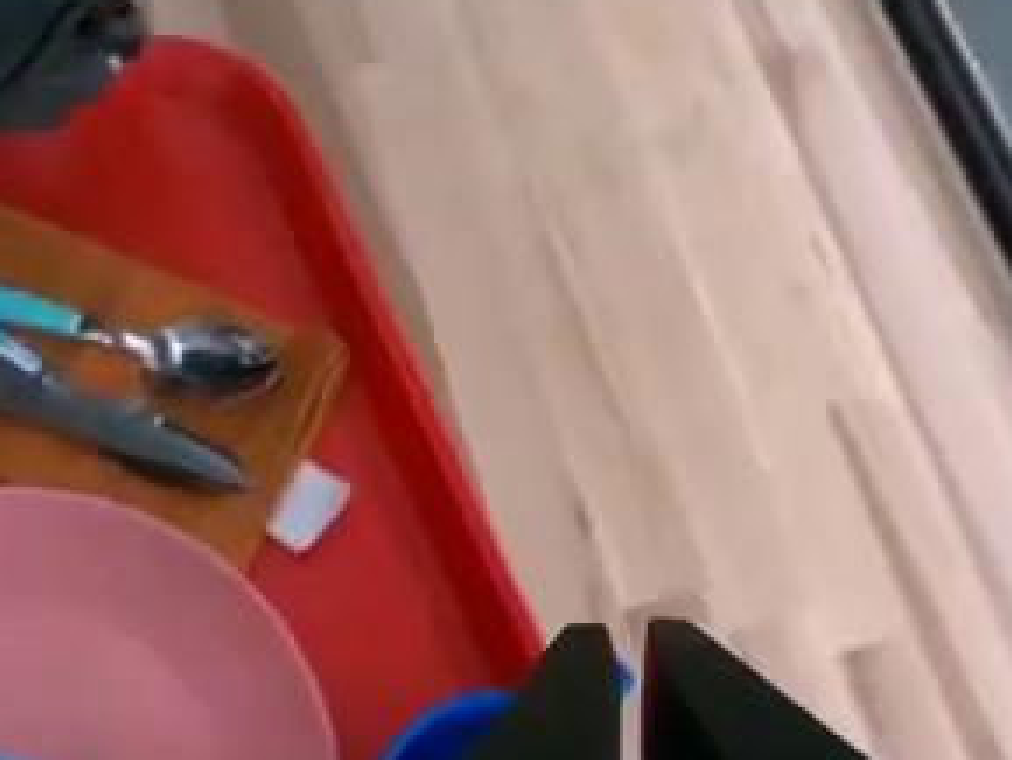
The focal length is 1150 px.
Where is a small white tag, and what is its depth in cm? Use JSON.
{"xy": [316, 499], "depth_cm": 47.4}
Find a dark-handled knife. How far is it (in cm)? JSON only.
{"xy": [120, 429], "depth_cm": 45.8}
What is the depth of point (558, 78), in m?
0.591
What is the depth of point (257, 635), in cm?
44.3
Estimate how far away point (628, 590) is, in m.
0.498
